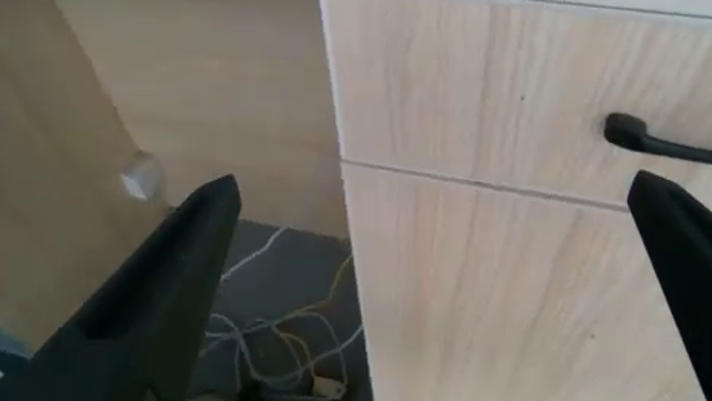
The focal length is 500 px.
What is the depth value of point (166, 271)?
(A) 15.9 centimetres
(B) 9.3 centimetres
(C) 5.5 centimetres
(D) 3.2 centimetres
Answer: B
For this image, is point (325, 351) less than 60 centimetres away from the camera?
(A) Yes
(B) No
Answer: B
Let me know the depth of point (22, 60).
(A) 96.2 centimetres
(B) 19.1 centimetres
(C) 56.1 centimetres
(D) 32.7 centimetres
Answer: A
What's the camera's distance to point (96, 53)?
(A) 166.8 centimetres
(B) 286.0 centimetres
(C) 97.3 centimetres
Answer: C
